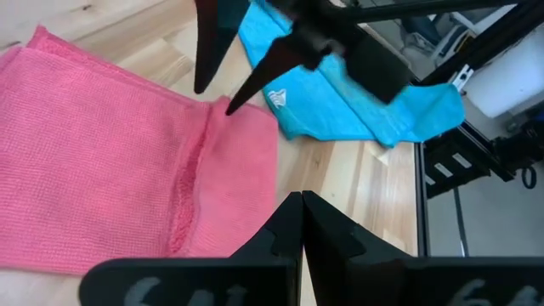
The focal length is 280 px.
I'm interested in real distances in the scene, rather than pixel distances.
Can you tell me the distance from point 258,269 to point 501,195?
3.31 meters

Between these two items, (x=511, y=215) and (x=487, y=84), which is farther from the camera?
(x=487, y=84)

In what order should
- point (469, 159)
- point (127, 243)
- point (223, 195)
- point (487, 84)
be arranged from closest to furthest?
point (127, 243) < point (223, 195) < point (469, 159) < point (487, 84)

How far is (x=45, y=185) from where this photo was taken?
0.535 ft

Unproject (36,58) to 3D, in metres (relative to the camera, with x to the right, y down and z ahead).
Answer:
(-0.174, -0.071, 0.200)

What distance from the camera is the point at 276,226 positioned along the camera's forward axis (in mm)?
74

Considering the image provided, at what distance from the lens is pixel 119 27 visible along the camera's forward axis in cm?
25.5

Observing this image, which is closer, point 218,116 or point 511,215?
point 218,116

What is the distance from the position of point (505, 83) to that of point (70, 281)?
4222mm

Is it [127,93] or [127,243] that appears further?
[127,93]

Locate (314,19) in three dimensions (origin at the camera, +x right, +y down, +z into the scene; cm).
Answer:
(2.4, -8.0, 16.1)

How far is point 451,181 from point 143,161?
63.0cm

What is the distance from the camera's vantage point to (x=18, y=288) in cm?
13.6

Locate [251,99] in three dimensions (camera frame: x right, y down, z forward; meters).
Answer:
(-0.025, -0.060, 0.298)

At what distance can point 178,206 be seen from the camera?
0.650ft

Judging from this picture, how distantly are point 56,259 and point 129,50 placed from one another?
0.18 meters

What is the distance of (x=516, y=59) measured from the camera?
3.08 meters

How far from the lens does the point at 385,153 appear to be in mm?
388

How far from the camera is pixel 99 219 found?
0.553 ft

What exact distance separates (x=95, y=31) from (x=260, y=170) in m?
0.19

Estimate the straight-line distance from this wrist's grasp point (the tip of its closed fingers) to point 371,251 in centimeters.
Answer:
5.1

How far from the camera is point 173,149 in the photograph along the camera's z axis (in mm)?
219

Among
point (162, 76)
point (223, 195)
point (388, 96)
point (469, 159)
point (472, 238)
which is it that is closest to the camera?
point (388, 96)

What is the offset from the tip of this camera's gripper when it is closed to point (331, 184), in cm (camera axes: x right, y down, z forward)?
(5.2, 1.2, 18.6)

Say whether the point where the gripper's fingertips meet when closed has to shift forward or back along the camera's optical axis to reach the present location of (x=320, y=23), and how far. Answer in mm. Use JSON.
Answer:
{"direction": "forward", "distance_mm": 52}

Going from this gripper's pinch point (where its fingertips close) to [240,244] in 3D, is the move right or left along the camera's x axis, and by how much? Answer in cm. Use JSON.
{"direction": "left", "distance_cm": 3.6}

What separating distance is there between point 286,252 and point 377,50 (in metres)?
0.12
